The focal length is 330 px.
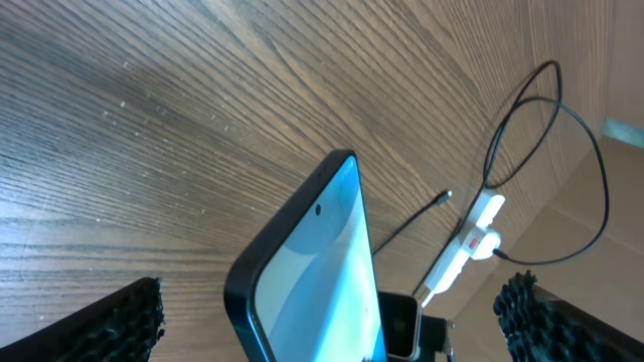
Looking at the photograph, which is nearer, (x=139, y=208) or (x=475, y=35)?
(x=139, y=208)

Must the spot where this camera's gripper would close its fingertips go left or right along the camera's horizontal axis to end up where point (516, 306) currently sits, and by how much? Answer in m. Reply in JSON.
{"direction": "right", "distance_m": 0.054}

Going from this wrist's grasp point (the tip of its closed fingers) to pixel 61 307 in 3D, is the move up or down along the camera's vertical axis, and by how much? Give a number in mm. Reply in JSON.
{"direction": "down", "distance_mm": 55}

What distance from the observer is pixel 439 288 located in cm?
59.2

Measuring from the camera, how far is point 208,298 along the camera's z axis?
0.31m

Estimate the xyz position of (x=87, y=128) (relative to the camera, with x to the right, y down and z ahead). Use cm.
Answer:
(-13.4, -3.0, 18.3)

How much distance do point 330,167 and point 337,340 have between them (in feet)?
0.20

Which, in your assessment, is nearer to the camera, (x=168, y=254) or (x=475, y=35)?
(x=168, y=254)

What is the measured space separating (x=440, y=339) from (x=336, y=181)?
18.1cm

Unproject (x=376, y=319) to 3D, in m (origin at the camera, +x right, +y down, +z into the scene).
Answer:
(0.026, 0.067, 0.159)

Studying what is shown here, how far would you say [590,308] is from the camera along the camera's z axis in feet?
2.31

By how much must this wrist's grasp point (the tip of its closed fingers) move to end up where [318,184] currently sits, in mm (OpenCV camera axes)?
(0, -33, 6)

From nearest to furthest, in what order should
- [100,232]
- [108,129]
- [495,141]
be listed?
[108,129] < [100,232] < [495,141]

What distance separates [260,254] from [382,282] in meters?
0.46

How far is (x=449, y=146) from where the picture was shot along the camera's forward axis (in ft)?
1.36

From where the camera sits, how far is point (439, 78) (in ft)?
1.10

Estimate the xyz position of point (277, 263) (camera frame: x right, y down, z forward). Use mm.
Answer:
(-11, 20, 79)

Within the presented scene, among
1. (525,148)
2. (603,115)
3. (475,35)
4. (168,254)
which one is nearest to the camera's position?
(168,254)

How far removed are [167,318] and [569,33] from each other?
1.971ft

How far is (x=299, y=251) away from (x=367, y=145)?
0.25m

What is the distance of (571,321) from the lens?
7.1 centimetres

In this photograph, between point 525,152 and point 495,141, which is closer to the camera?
point 495,141

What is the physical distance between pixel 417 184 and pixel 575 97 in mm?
395

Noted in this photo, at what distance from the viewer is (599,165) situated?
0.75 m

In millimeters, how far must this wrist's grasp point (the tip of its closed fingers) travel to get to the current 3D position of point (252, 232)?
211

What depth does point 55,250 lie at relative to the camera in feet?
0.68

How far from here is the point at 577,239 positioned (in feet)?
2.48
